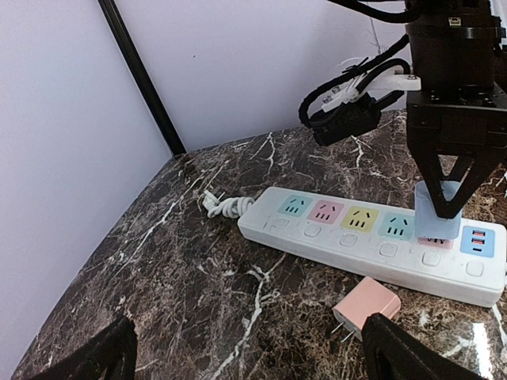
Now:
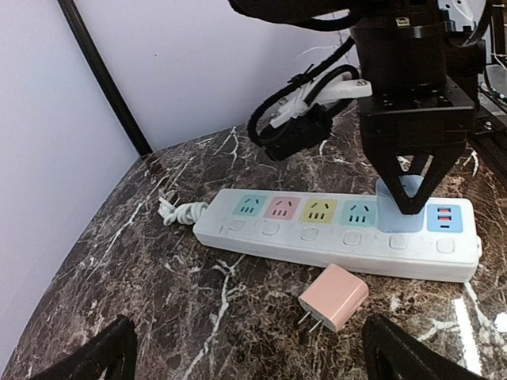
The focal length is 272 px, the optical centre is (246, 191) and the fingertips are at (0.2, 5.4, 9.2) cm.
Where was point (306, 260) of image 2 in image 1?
[342, 266]
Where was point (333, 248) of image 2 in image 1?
[369, 256]
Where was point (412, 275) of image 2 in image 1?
[441, 293]
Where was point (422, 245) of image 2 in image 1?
[453, 265]
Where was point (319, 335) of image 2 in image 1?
[350, 345]
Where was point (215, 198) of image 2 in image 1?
[262, 195]
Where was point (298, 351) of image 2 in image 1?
[328, 359]
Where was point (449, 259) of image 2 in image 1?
[477, 282]
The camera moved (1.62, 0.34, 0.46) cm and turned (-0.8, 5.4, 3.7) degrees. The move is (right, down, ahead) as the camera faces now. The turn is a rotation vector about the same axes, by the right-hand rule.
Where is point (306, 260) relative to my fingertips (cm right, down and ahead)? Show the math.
Match in image 1: (342, 266)
Lens distortion: too large to triangulate
Estimated depth: about 24.8 cm
Right of the camera: about 5.6 cm
Down from the camera: about 6.6 cm
From the fingertips = (right, down, depth) - fingertips = (5.6, 6.6, 24.8) - (0.2, 5.4, 9.2) = (5.4, 1.2, 15.6) cm
Between the fingers? no
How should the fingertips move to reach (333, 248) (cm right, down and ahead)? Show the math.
Match in image 1: (369, 256)
Lens distortion: too large to triangulate
Estimated depth: about 22.7 cm
Right of the camera: about 7.5 cm
Down from the camera: about 5.0 cm
From the fingertips = (right, down, depth) - fingertips = (7.5, 5.0, 22.7) - (0.2, 5.4, 9.2) = (7.3, -0.4, 13.5) cm
Between the fingers? no
